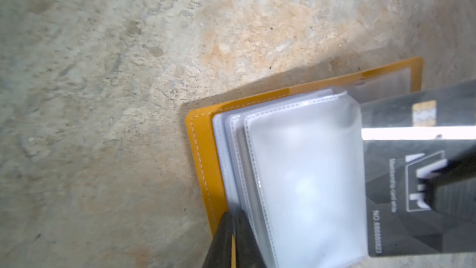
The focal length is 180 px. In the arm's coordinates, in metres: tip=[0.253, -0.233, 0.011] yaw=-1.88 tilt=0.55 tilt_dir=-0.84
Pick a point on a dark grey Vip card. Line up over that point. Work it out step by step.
Dark grey Vip card: at (408, 229)
Spot straight below the gripper: (227, 215)
Error right in the picture ≈ 0.086 m
Error up in the picture ≈ -0.003 m
Picture right, in the arm's axes = (cos(yaw), sin(yaw)) = (cos(-1.88), sin(-1.88)) = (-0.304, -0.953)
Picture up, in the arm's axes = (-sin(yaw), cos(yaw)) = (0.953, -0.304)
Move = error right · picture right + error up · picture up = 0.086 · (-0.304, -0.953) + (-0.003) · (0.953, -0.304) = (-0.029, -0.081) m
New position = tip + move = (0.253, -0.233) + (-0.029, -0.081) = (0.224, -0.314) m
Length of the move = √((-0.029)² + (-0.081)²) = 0.086 m
Lined up already (within 0.02 m)? 0.086 ≥ 0.02, so no
